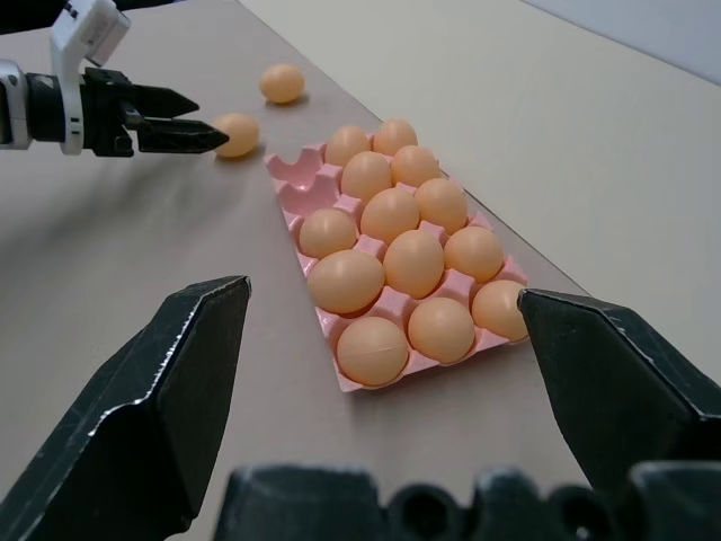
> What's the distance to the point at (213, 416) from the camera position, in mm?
Relative to the camera, the point at (213, 416) sits at a depth of 77 mm.
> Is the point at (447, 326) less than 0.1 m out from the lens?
No
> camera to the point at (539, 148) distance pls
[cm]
From the viewpoint of this photo, the point at (539, 148) is 43.8 cm away.
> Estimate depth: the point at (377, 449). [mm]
The camera sees the point at (377, 449) at a depth of 244 mm.
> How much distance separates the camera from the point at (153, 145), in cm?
The point at (153, 145) sits 35.4 cm from the camera.
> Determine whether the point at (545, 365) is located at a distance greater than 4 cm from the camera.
Yes
